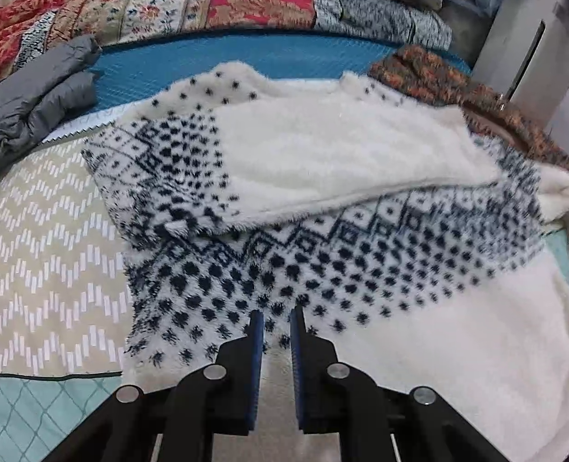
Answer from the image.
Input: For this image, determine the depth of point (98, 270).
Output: About 182 millimeters.
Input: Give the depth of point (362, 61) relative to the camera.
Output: About 468 millimeters.
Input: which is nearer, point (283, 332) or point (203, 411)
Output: Point (203, 411).
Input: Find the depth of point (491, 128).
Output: About 376 millimeters.
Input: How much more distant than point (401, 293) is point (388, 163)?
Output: About 56 millimeters.
